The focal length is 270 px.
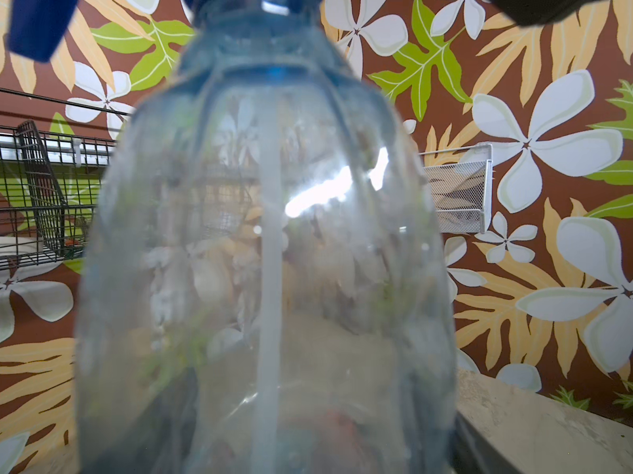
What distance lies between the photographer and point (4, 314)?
1.019 feet

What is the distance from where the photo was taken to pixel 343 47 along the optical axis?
0.68 metres

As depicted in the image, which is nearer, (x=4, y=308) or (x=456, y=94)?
(x=4, y=308)

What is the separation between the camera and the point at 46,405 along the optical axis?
0.35m

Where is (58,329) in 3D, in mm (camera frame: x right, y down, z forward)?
(-371, 125, 357)

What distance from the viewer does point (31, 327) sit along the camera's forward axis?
0.33 m

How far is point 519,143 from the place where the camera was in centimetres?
51.4

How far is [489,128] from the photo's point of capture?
53.5 centimetres

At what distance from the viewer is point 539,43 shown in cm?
47.7

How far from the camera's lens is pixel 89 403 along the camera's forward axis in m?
0.11

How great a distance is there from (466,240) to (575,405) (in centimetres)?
34.3

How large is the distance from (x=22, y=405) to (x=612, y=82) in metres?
0.97

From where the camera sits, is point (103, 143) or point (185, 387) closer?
point (185, 387)

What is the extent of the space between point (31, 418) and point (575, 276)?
34.86 inches

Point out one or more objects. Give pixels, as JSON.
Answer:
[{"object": "bottle", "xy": [266, 267]}]

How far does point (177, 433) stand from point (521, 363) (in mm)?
700

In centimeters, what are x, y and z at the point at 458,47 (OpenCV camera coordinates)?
(27.9, -35.1, 54.2)

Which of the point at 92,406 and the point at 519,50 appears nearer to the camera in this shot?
the point at 92,406
